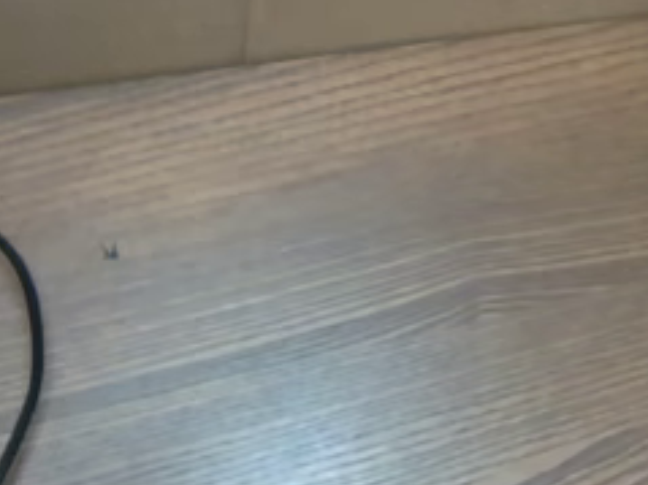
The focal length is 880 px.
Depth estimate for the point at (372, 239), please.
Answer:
47.9 centimetres
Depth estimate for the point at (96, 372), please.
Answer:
43.2 centimetres
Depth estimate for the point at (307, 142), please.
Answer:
49.9 centimetres
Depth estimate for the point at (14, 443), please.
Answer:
41.2 centimetres
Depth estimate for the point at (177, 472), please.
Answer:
41.6 centimetres
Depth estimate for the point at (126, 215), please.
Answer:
46.7 centimetres
